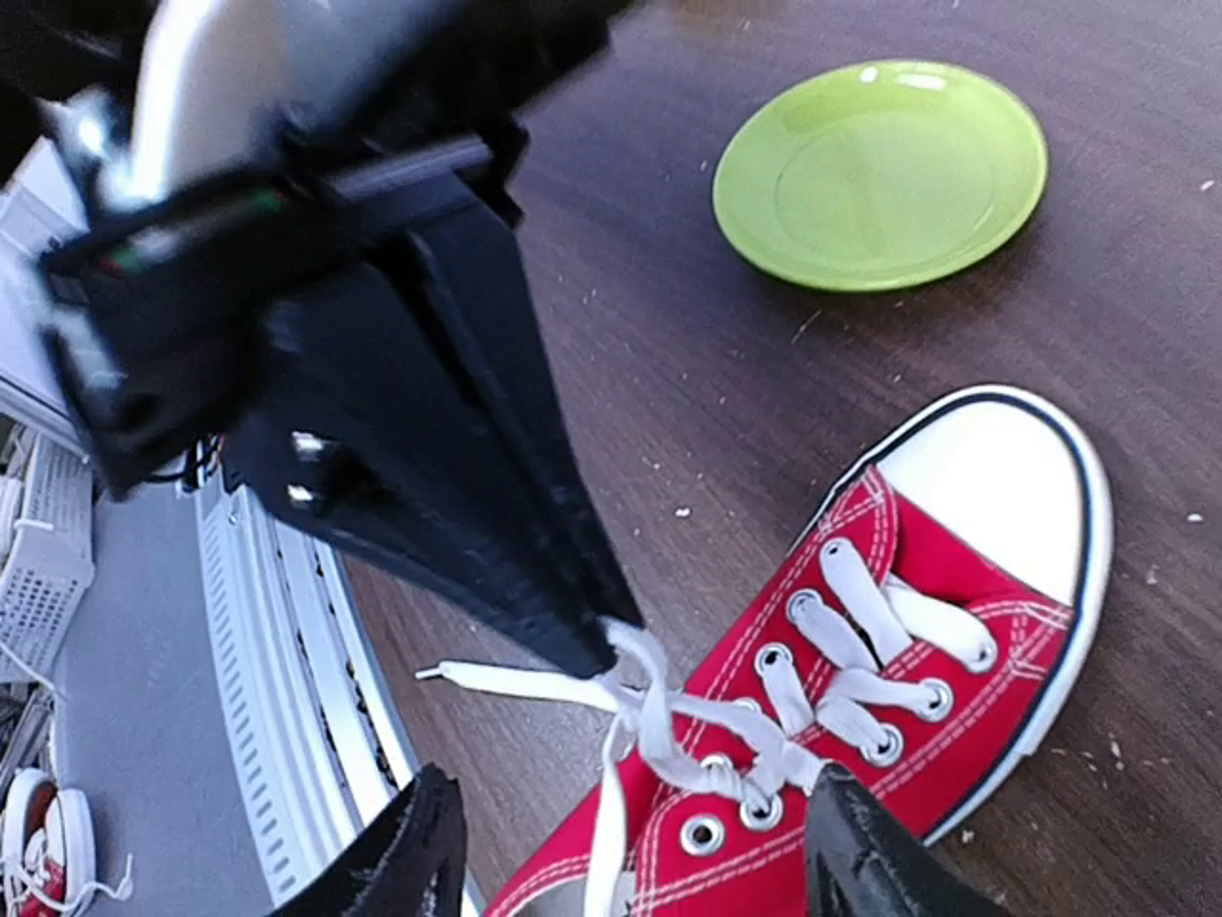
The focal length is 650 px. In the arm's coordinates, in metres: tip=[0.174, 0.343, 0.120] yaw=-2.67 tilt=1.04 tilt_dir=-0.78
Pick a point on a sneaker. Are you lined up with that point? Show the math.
Sneaker: at (909, 650)
Spot straight below the gripper: (741, 799)
Gap right in the image ≈ 0.041 m
Gap up in the image ≈ 0.031 m
Image right, in the arm's axes = (cos(yaw), sin(yaw)) = (cos(-2.67), sin(-2.67)) = (-0.891, -0.454)
Image up, in the arm's axes = (-sin(yaw), cos(yaw)) = (0.454, -0.891)
Move = gap right * image right + gap up * image up = 0.041 * (-0.891, -0.454) + 0.031 * (0.454, -0.891) = (-0.022, -0.046) m
Target = tip + move = (0.174, 0.343) + (-0.022, -0.046) = (0.152, 0.297) m
Length of the move = sqrt((-0.022)^2 + (-0.046)^2) = 0.051 m
Lined up (within 0.02 m)? 0.051 >= 0.02, so no
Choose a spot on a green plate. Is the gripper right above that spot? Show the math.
Green plate: at (888, 172)
Spot straight below the gripper: (741, 799)
Gap right in the image ≈ 0.084 m
Gap up in the image ≈ 0.235 m
Image right, in the arm's axes = (cos(yaw), sin(yaw)) = (cos(-2.67), sin(-2.67)) = (-0.891, -0.454)
Image up, in the arm's axes = (-sin(yaw), cos(yaw)) = (0.454, -0.891)
Move = gap right * image right + gap up * image up = 0.084 * (-0.891, -0.454) + 0.235 * (0.454, -0.891) = (0.032, -0.248) m
Target = tip + move = (0.174, 0.343) + (0.032, -0.248) = (0.206, 0.095) m
Length of the move = sqrt(0.032^2 + (-0.248)^2) = 0.250 m
Lined up (within 0.02 m)? 0.250 >= 0.02, so no
